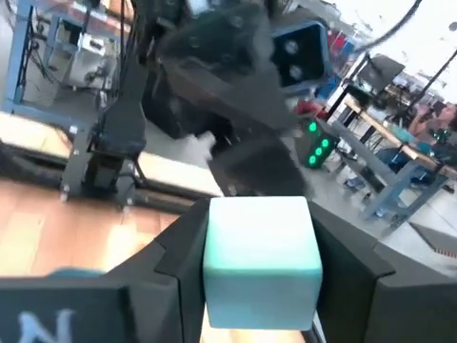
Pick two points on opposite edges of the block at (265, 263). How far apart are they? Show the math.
Real size ≈ 3.1 cm
Edge pixels: (203, 263), (321, 263)
Size in pixels = 321 − 203 = 118 px
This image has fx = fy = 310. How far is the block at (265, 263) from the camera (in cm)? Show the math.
Depth = focal length × real size ÷ size in pixels = 310 × 3.1 ÷ 118 = 8.1 cm
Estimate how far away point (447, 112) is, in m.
3.52
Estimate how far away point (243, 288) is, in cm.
8.1
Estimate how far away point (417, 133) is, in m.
3.49
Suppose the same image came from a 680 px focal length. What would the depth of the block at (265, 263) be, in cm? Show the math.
Depth = focal length × real size ÷ size in pixels = 680 × 3.1 ÷ 118 = 17.9 cm
